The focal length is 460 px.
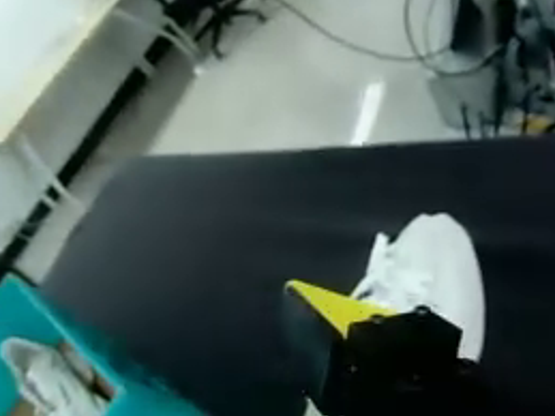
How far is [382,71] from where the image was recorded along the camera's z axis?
74.21 inches

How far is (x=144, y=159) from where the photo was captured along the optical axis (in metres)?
0.958

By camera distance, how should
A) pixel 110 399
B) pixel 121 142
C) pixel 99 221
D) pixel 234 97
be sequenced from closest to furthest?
pixel 110 399 < pixel 99 221 < pixel 234 97 < pixel 121 142

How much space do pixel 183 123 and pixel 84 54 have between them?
4.152ft

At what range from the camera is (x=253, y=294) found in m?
0.564

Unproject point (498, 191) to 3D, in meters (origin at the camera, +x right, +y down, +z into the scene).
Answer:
(0.239, -0.005, 0.445)

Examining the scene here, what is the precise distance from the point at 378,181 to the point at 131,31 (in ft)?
11.584

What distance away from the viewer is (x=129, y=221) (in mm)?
834

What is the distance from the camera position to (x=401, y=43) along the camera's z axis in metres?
1.902

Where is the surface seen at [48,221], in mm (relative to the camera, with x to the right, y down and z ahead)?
(-1646, 142, 3005)

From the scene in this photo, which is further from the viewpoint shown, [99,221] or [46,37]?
[46,37]

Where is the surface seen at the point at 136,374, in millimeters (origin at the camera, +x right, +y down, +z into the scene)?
(-147, 195, 480)

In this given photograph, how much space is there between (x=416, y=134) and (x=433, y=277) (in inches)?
51.65

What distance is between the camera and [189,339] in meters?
0.573

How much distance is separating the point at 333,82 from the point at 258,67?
2.167 ft

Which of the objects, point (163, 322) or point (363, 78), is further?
point (363, 78)

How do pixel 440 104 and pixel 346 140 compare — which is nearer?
pixel 440 104

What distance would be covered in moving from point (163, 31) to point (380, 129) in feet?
7.115

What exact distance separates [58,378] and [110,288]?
0.808 feet

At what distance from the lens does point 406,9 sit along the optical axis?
2.012 meters

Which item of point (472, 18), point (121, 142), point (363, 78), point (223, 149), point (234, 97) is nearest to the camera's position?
point (472, 18)

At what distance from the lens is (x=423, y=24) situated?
1.883m

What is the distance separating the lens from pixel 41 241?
2.895 metres
